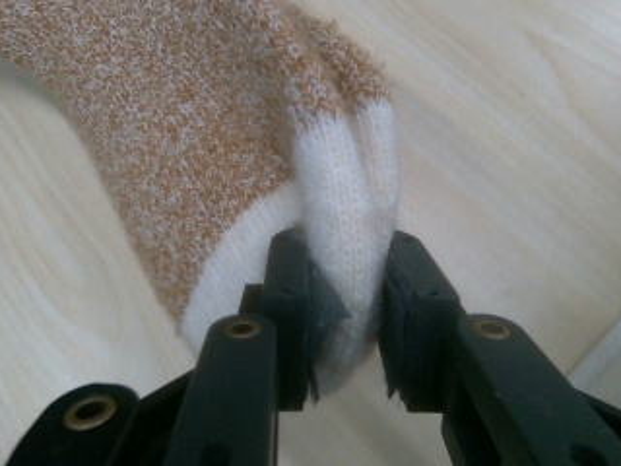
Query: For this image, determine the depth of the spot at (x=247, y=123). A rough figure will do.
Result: 13 centimeters.
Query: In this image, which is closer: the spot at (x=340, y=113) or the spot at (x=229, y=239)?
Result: The spot at (x=340, y=113).
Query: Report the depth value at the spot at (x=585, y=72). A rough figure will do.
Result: 16 centimeters.
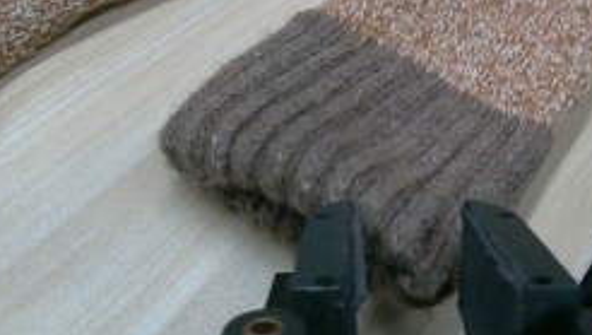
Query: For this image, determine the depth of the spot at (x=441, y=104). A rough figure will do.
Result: 14 centimeters.
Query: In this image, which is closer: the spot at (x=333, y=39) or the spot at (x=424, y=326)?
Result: The spot at (x=424, y=326).
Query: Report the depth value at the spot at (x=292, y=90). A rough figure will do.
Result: 14 centimeters.
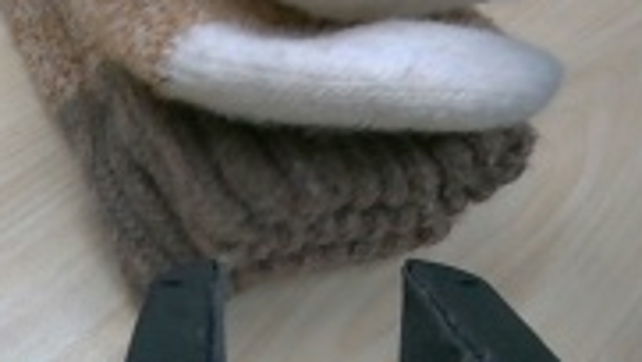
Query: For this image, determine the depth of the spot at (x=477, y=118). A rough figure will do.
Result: 14 centimeters.
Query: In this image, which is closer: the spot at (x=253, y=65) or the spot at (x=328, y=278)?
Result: The spot at (x=253, y=65).
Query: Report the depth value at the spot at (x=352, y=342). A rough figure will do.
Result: 18 centimeters.
